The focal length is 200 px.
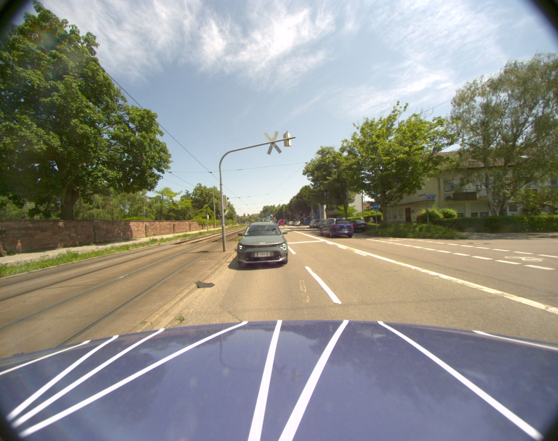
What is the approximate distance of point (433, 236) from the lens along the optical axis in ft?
47.8

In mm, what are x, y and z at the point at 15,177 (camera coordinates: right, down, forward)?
(-15816, -2685, 11694)

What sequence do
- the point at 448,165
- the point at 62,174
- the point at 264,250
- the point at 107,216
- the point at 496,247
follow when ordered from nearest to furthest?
the point at 264,250
the point at 496,247
the point at 62,174
the point at 448,165
the point at 107,216

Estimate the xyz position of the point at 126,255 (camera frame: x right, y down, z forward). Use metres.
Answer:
(-8.78, 1.90, 11.23)

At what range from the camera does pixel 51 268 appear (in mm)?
7798

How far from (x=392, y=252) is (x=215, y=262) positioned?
8.04 metres

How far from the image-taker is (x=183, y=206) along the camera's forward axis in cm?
6211

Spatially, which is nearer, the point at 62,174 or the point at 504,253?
the point at 504,253

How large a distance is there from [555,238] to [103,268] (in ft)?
85.7

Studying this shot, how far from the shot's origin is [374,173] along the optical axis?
21.3 metres

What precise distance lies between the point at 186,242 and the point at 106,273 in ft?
40.8

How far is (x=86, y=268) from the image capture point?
26.9ft

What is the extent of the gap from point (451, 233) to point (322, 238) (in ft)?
30.5

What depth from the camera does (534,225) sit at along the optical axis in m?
15.1

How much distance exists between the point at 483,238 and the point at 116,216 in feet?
217

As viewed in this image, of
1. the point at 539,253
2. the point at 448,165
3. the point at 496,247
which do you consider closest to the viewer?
the point at 539,253

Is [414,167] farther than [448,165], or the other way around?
[448,165]

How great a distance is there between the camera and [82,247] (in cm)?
1495

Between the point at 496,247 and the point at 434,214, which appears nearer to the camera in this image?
the point at 496,247

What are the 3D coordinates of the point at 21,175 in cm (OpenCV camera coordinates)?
(-1579, -289, 1198)

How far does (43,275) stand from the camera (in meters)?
7.15

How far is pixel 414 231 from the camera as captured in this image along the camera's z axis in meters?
15.9

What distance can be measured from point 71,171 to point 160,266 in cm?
1060
